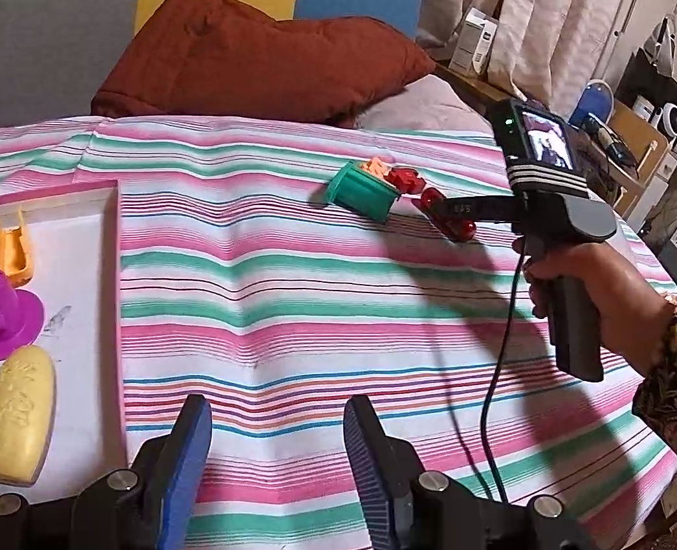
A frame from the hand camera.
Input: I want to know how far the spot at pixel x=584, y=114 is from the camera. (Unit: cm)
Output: Roughly 164.3 cm from the viewpoint.
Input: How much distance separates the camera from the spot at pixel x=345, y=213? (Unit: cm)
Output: It's about 36.7 cm away.
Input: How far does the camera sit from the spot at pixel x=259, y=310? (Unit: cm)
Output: Roughly 25.8 cm.
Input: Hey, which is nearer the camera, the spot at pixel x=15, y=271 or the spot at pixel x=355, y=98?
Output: the spot at pixel x=15, y=271
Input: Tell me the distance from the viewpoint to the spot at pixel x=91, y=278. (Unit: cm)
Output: About 22.5 cm from the camera.
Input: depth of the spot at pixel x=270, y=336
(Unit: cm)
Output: Close to 24.5 cm.
